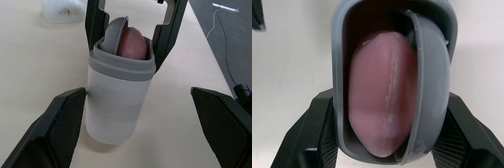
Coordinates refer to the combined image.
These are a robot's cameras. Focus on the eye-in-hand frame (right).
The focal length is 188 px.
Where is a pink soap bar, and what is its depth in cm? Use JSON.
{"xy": [381, 92], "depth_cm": 5.7}
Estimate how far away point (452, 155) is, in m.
0.063
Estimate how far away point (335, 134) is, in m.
0.070
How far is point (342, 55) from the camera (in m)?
0.061
